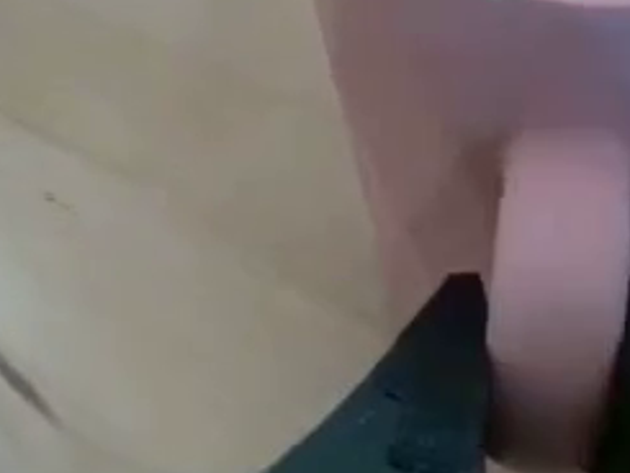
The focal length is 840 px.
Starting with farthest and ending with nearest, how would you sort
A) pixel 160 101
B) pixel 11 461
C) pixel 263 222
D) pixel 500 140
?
pixel 160 101
pixel 263 222
pixel 11 461
pixel 500 140

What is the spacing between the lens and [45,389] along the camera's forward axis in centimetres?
17.5

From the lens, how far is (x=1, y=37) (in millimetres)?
275

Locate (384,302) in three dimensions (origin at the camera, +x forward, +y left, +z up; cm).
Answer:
(17.4, -1.5, -1.3)

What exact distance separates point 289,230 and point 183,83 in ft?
0.232

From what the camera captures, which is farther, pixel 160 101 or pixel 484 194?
pixel 160 101

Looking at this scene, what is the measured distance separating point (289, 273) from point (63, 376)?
0.049 metres

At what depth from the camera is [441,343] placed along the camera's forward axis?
0.082 meters

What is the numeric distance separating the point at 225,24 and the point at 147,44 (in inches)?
0.94

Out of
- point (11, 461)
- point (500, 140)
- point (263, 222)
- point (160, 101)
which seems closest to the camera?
point (500, 140)

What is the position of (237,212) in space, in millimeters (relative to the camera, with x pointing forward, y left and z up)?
(200, 17, 6)

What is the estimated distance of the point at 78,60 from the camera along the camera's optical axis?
25.8cm

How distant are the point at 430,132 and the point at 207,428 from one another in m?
0.088

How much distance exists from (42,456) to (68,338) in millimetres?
27

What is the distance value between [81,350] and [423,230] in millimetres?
94

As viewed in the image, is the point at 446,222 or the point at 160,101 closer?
the point at 446,222

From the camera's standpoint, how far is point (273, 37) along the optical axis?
248 millimetres

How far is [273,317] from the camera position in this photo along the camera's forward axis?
0.176 metres

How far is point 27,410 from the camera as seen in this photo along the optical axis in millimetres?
173

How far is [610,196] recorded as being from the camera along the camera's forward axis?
0.079 m

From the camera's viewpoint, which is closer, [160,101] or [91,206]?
[91,206]

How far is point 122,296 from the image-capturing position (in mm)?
188

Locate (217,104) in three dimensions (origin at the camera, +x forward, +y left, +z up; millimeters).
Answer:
(231, 26, 37)
